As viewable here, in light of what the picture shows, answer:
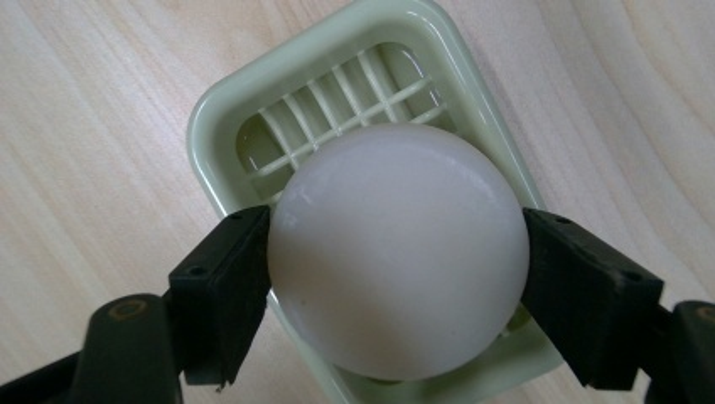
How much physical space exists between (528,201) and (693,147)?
0.292ft

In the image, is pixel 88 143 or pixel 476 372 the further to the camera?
pixel 88 143

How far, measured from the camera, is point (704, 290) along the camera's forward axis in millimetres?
135

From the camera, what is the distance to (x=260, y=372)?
0.152 meters

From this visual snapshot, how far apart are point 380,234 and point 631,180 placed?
0.109 m

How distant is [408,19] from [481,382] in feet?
0.357

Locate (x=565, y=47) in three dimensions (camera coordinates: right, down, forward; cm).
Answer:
(7.1, -5.3, 12.4)

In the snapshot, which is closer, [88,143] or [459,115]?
[459,115]

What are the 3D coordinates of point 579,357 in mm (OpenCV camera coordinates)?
(45, 32, 74)

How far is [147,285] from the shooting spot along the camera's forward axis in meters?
0.148

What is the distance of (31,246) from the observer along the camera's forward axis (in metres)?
0.148

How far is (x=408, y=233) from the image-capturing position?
76mm

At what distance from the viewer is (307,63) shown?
0.331 feet

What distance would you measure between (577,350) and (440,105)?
74mm

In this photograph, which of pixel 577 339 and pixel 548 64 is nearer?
pixel 577 339

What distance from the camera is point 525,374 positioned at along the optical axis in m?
0.111

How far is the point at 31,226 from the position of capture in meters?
0.147
